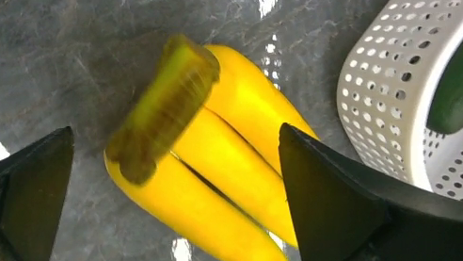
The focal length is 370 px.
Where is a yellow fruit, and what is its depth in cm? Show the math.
Position in the image: (244, 98)
Edge pixels: (230, 125), (270, 82)
Size in pixels = √((270 − 230)² + (125 − 82)²) = 59 px
Actual size ≈ 3.6 cm
Distance = focal length × actual size / size in pixels = 370 × 3.6 / 59 = 22.6 cm
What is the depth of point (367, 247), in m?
0.079
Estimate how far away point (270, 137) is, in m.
0.221
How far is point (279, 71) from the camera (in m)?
0.271
